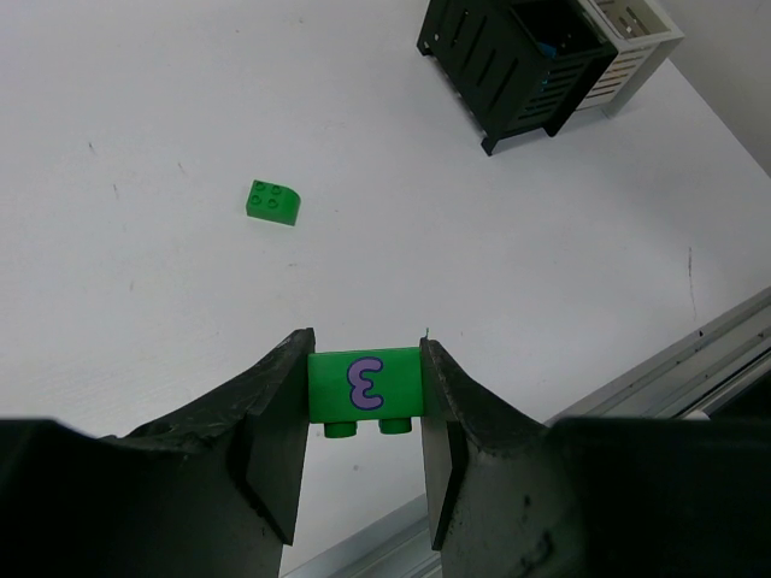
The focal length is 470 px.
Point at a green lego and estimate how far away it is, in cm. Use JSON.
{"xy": [271, 201], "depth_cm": 45.6}
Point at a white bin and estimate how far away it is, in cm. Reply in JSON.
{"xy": [639, 27], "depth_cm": 54.5}
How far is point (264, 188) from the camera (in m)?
0.458
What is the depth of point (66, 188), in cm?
43.8
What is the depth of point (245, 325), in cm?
42.3
